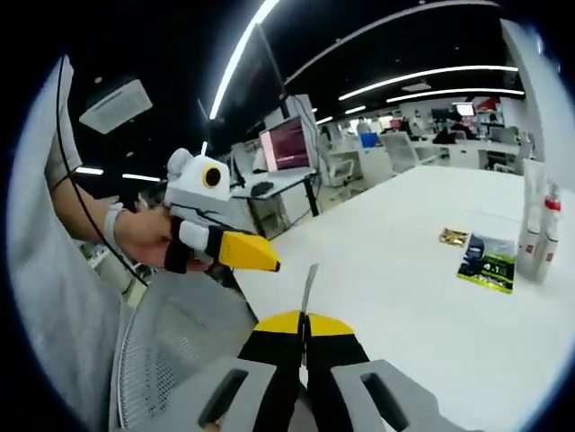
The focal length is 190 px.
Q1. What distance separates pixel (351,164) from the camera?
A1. 2.77 m

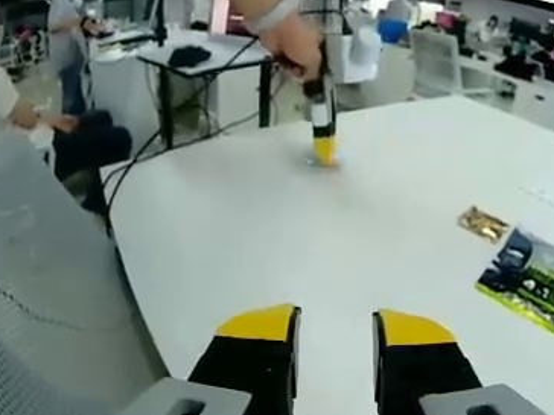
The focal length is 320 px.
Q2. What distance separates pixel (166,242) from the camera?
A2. 0.34 m

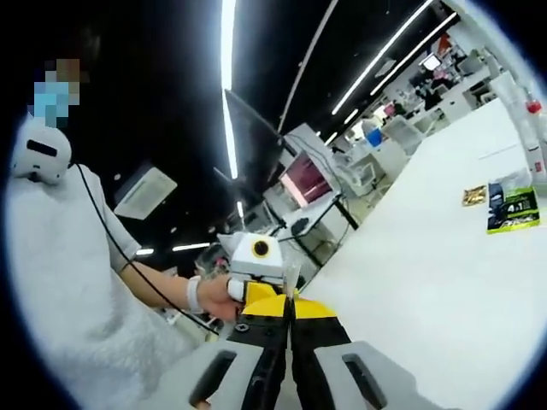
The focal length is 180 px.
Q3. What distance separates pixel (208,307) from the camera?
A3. 0.26 m

